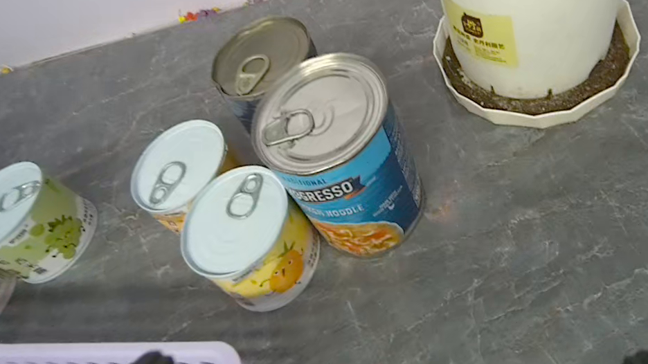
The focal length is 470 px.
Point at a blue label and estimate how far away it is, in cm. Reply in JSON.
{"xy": [358, 202], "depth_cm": 28.0}
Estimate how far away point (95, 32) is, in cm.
59.3
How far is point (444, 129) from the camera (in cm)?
38.4
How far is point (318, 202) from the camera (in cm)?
27.4
